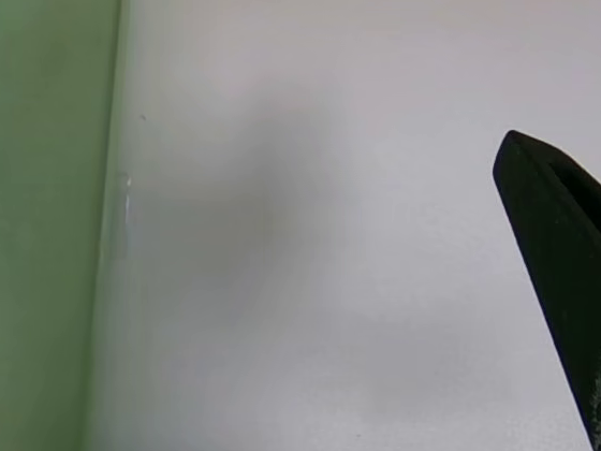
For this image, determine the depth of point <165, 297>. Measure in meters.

0.243 meters

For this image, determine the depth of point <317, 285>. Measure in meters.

0.250 meters

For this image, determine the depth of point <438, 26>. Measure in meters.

0.273 meters

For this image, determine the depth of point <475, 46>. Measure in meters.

0.273 meters

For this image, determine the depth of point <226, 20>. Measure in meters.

0.265 meters

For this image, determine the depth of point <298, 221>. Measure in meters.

0.253 meters

